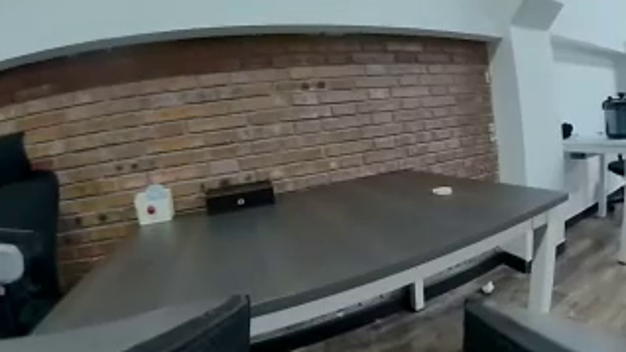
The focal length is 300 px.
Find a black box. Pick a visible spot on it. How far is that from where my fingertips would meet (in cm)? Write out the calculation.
Where the fingertips would meet: pixel (332, 289), depth ~ 10.7 cm
Black box: pixel (235, 195), depth ~ 101.9 cm
Ahead = object depth - fingertip depth = 101.9 - 10.7 = 91.2 cm
Right of the fingertips ~ -40.6 cm
Down from the fingertips ~ 11.1 cm
Straight-line distance = sqrt(ahead**2 + right**2 + down**2) = sqrt(91.2**2 + (-40.6)**2 + 11.1**2) = 100.4 cm
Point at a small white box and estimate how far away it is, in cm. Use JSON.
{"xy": [156, 199], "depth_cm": 95.4}
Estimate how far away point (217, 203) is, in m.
1.00
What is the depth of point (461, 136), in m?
1.61
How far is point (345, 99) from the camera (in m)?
1.34
